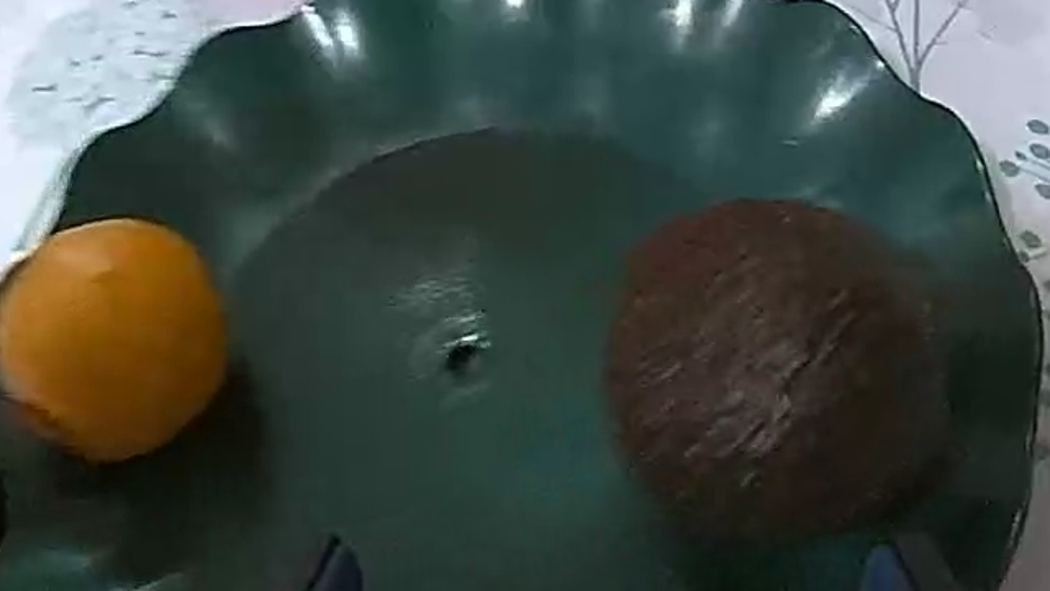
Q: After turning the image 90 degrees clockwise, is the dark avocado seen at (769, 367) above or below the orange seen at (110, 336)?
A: Below
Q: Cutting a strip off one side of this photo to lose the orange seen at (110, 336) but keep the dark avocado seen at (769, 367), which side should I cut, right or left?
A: Left
